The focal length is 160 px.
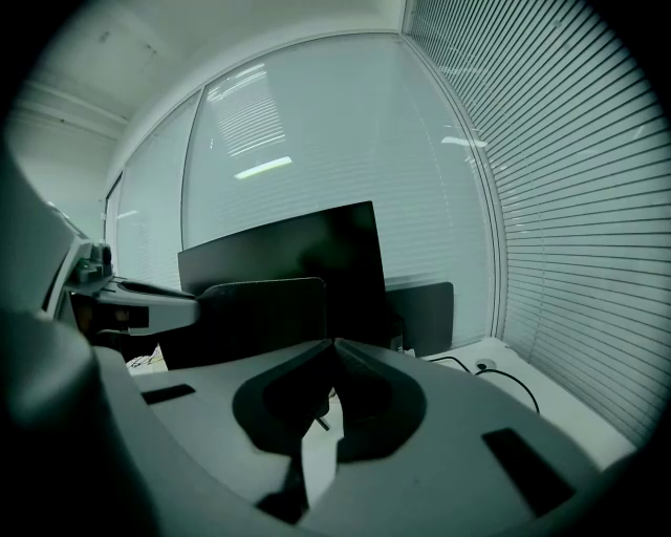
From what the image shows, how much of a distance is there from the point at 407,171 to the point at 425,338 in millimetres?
514

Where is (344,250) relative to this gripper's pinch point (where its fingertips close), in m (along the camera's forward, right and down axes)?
(0.168, 0.021, -0.080)

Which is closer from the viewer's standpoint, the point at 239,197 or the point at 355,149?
the point at 355,149

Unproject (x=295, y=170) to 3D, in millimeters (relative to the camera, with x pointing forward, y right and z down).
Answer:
(468, -137, -315)

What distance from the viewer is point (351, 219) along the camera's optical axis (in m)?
0.270

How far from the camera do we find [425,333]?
409 mm

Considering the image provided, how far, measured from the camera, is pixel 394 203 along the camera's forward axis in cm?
44.5

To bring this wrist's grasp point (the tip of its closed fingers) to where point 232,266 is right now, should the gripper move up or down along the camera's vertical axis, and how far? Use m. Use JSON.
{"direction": "up", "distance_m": 0.050}

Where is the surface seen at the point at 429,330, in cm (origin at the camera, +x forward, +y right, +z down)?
(40.7, 27.3, 19.2)

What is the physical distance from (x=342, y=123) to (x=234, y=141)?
0.447 m

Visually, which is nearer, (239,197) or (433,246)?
(433,246)

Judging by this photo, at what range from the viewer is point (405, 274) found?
0.461 meters

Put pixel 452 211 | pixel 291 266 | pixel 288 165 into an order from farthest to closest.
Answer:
pixel 288 165 → pixel 452 211 → pixel 291 266

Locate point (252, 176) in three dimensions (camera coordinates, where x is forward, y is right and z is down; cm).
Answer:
(48.7, -30.4, -32.1)

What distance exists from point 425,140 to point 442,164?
0.104 metres

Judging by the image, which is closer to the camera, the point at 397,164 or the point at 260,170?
the point at 397,164

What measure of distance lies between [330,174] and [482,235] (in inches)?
21.35

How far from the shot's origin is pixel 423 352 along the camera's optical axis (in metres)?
0.416

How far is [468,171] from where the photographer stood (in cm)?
39.9

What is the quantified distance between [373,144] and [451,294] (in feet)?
1.712

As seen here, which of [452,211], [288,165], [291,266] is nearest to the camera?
[291,266]

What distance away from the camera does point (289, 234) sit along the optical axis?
293mm

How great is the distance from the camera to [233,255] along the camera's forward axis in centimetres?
32.1

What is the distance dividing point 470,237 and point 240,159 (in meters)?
0.868

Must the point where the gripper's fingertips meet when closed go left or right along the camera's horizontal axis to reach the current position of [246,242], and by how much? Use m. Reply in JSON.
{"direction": "left", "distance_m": 0.186}

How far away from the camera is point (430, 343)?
0.411 meters

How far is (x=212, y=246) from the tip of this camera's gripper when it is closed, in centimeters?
39.4
